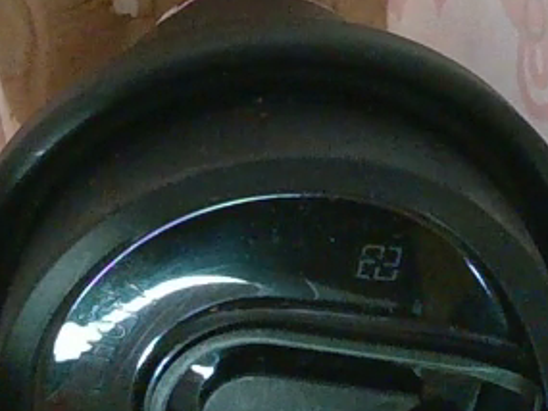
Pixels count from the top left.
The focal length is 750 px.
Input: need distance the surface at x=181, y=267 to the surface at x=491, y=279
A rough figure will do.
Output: It's about 3 cm.
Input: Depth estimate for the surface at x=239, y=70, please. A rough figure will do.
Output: Close to 9 cm.
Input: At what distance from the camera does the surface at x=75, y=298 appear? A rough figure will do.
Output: The surface at x=75, y=298 sits about 8 cm away.
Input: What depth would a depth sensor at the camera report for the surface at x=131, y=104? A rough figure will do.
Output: About 9 cm.
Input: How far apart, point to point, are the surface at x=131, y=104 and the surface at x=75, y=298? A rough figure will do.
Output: Around 2 cm, point to point.
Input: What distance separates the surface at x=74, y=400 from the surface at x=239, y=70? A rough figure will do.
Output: Best guess: 4 cm.
